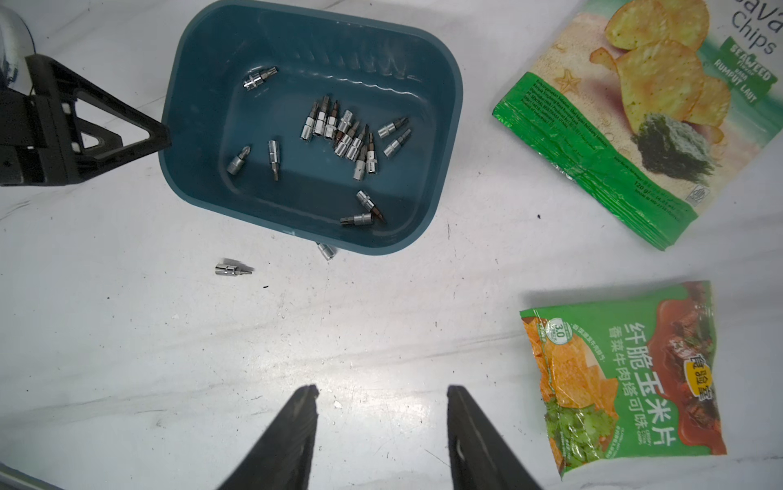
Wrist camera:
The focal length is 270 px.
How far must the fingertips go to be at the snack bag @ (624, 356) (cm)? A rough figure will do. Return JSON.
Answer:
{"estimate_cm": 24}
